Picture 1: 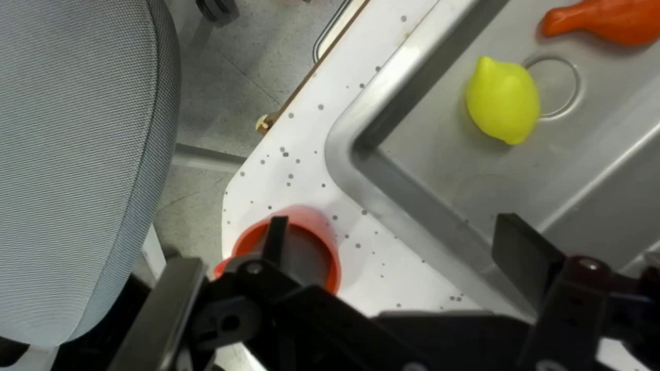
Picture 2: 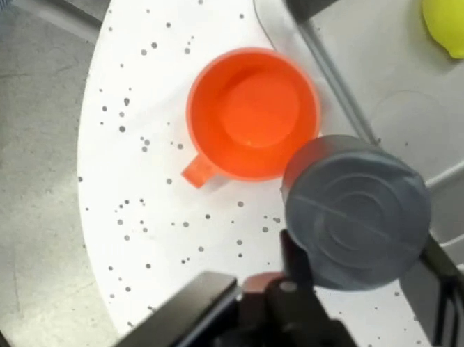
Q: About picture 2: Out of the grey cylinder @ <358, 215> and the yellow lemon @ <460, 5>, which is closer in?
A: the grey cylinder
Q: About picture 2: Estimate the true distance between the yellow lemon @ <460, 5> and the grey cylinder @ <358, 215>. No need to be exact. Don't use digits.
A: seven inches
